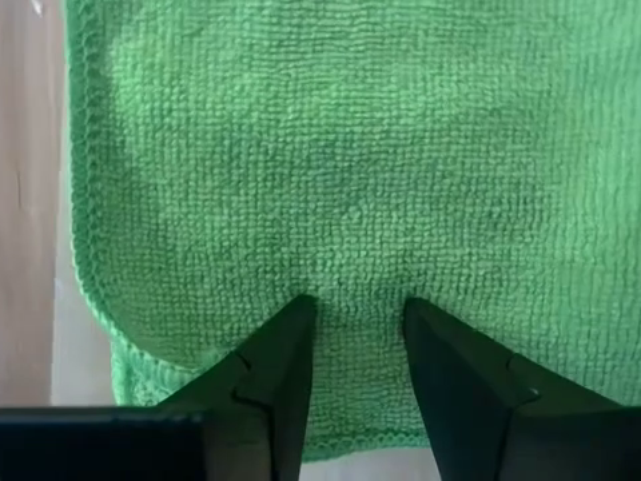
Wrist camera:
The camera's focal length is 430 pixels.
Input: So how far away from us is the point at (330, 131) in this picture? Use a full sentence.
Output: The point at (330, 131) has a depth from the camera of 3.7 inches.
Input: So how far away from us is the point at (616, 262) in this picture? Use a full sentence.
Output: The distance from the camera to the point at (616, 262) is 3.9 inches.
Input: How much is the distance from the point at (47, 223) to the point at (448, 138)? Use a full sentence.
Output: The real-world distance between the point at (47, 223) and the point at (448, 138) is approximately 3.7 inches.
Input: Next, the distance between the point at (74, 361) and the point at (633, 146). Use a full sentence.
Output: The distance separating the point at (74, 361) and the point at (633, 146) is roughly 5.6 inches.
Input: Any idea how far the point at (330, 131) is from the point at (616, 262)? Use a full sentence.
Output: The straight-line distance between the point at (330, 131) and the point at (616, 262) is 2.9 inches.
Input: So is the point at (448, 138) further from the camera than 2.2 inches, would you say? Write 1 for yes and 0 for no.
Output: 1
Input: Give me the range from the camera to the point at (74, 361). Use a full sentence.
Output: From the lens, the point at (74, 361) is about 4.2 inches away.
